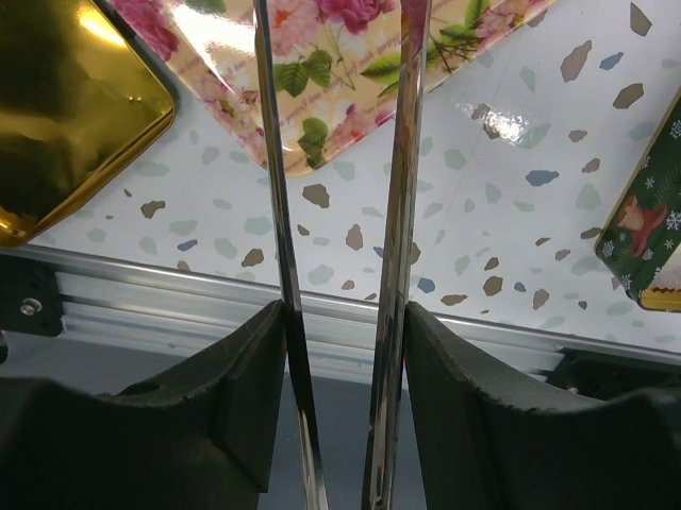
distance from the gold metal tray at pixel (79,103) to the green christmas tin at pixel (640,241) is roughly 333mm
